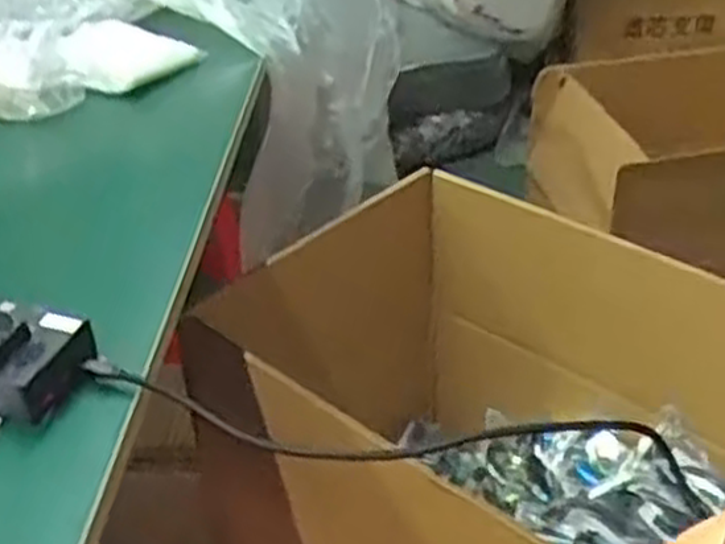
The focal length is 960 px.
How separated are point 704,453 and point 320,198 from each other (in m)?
0.572

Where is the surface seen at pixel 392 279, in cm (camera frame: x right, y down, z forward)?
(3.6, 0.8, 113.9)

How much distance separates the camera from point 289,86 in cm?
114.0

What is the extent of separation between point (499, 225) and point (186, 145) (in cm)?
36.1

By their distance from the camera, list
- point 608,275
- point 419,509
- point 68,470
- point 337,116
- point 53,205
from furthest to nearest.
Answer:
point 337,116 → point 53,205 → point 608,275 → point 419,509 → point 68,470

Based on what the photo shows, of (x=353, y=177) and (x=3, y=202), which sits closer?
(x=3, y=202)

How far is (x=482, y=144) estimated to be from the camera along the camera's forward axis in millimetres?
2454

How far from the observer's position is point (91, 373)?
60.5 centimetres

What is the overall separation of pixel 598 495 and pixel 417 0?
170.5cm

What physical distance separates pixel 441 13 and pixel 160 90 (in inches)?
58.04

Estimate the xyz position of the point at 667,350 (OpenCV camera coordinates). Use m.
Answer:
(0.302, 0.078, 0.960)

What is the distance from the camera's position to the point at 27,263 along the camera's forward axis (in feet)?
3.596

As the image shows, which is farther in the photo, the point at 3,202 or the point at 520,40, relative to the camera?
the point at 520,40

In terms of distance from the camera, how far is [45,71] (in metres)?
0.927

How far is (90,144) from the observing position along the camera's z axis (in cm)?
103.4

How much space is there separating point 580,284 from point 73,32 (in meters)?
0.639

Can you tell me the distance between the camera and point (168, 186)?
1.107 metres

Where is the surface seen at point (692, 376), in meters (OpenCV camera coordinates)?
(0.330, 0.105, 0.969)

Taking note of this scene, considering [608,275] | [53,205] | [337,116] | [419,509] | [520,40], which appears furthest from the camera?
[520,40]

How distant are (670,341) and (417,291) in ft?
1.019

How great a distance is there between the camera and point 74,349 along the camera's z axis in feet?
1.987

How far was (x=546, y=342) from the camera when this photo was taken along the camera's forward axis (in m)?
1.068

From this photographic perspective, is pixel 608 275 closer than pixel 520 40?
Yes
